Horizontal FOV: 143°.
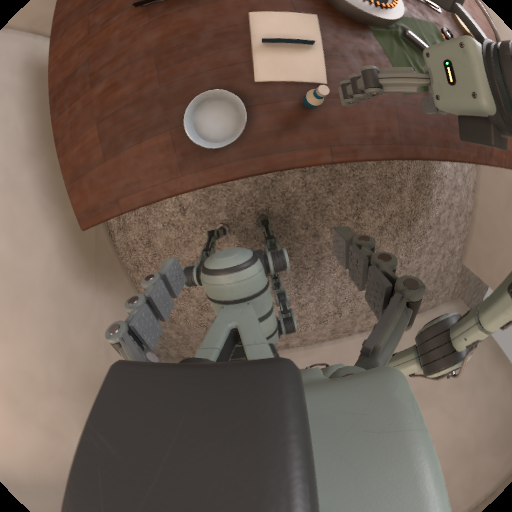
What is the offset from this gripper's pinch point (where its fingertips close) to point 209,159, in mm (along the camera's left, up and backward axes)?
(115, 241, -317)

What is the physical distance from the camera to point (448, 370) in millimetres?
154

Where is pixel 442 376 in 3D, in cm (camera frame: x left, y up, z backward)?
(-27.6, -17.8, -17.6)

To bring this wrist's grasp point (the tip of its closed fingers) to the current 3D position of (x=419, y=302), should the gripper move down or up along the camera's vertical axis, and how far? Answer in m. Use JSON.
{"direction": "down", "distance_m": 0.020}

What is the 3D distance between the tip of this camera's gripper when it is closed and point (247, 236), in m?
1.239

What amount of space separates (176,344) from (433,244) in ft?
9.099

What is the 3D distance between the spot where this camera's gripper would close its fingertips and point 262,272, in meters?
0.603

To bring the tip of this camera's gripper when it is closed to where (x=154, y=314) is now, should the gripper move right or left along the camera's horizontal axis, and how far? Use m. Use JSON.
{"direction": "left", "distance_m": 0.062}

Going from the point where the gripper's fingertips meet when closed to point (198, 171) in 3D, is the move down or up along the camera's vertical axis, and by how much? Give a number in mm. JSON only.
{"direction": "up", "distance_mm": 215}

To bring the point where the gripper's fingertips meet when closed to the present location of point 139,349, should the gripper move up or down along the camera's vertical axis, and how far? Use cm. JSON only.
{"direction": "down", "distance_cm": 4.5}

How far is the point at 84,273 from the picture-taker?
104.9cm

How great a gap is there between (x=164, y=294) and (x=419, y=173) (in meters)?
1.751

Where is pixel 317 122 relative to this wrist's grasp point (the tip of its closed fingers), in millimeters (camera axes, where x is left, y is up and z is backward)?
(-153, 329, -269)

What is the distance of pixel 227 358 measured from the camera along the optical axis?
61.3 centimetres

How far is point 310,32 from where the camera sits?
11.17 inches

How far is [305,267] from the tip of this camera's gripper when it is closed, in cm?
140.1

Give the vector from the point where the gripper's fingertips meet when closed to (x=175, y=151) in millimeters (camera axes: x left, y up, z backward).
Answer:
(205, 267, -303)

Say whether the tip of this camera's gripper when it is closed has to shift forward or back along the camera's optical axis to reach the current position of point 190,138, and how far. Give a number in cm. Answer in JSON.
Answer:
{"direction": "forward", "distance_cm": 26.0}

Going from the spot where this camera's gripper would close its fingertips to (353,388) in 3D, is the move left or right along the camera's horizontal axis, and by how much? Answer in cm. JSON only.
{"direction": "right", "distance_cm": 2.1}

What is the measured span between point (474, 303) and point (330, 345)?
2.710 metres
